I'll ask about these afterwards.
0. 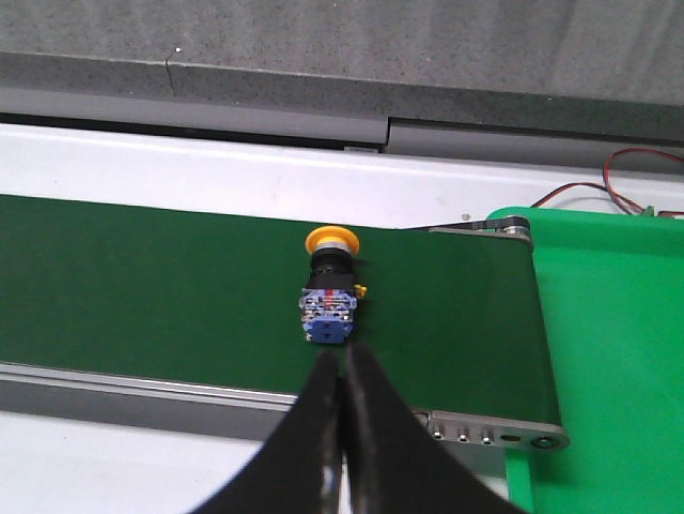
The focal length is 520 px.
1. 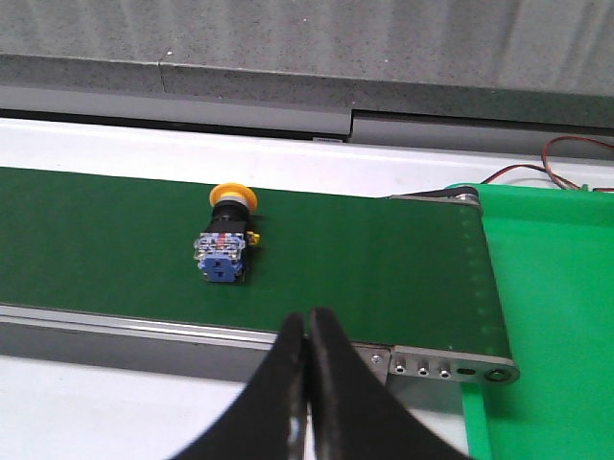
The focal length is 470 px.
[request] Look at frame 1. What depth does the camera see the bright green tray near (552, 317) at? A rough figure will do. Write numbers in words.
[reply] Forty-one centimetres.
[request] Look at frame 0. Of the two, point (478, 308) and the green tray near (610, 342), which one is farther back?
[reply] The green tray near (610, 342).
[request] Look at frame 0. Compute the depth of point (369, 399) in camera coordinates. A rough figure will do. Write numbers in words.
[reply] Nine centimetres.
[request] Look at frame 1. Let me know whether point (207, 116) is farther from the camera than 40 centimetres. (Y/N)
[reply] Y.
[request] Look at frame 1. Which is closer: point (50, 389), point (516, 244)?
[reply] Point (50, 389).
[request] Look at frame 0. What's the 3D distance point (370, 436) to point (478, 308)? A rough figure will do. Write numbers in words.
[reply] Thirty centimetres.
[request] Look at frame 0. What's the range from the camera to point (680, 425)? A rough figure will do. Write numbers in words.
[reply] Thirty-seven centimetres.
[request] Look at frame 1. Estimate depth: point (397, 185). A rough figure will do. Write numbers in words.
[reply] Fifty-four centimetres.
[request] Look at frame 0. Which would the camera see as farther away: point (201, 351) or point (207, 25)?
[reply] Point (207, 25).
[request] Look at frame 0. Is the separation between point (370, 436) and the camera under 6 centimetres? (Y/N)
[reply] N.
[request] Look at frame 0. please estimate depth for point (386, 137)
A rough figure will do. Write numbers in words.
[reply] Sixty centimetres.
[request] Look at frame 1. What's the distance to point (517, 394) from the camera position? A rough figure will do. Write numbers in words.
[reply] Thirty-six centimetres.
